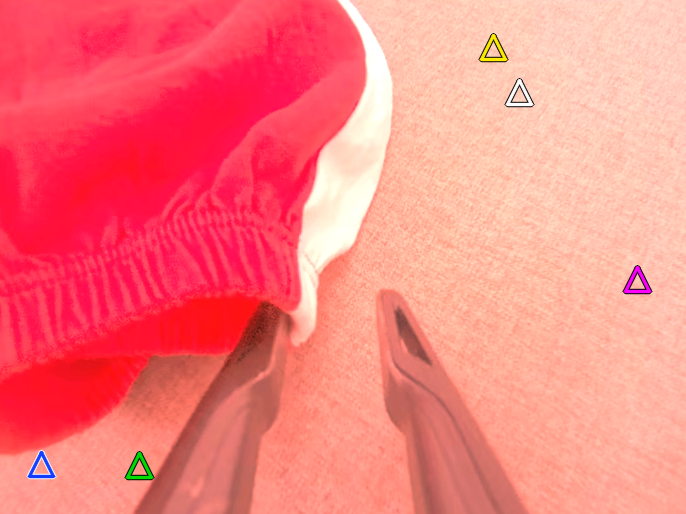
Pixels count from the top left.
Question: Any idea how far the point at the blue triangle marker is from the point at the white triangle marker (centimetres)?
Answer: It comes to 18.8 centimetres.

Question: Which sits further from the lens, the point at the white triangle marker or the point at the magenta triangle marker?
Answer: The point at the white triangle marker is further.

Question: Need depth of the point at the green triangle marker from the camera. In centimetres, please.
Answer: 10.7 centimetres from the camera.

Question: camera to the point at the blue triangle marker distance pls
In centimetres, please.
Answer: Roughly 11.1 centimetres from the viewpoint.

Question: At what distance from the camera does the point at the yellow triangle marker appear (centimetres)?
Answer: The depth is 16.6 centimetres.

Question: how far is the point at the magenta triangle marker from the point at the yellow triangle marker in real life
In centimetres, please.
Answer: Best guess: 10.5 centimetres.

